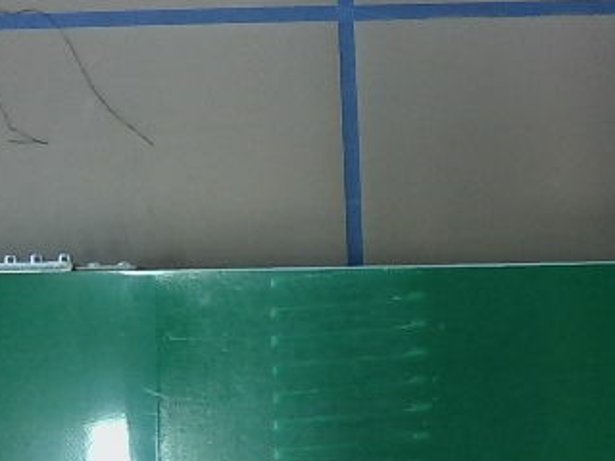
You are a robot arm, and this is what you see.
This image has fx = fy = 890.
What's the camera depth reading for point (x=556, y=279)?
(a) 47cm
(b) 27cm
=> a
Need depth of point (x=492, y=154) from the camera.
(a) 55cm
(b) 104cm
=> a
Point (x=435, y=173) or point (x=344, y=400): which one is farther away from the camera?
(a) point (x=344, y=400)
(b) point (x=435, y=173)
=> b
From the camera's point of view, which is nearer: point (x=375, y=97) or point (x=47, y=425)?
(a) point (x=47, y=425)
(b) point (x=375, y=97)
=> a
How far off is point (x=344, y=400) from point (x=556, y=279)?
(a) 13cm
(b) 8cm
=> a
